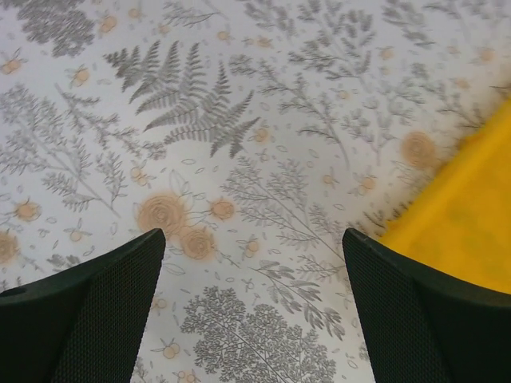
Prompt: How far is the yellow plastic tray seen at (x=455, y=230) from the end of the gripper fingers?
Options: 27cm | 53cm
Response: 27cm

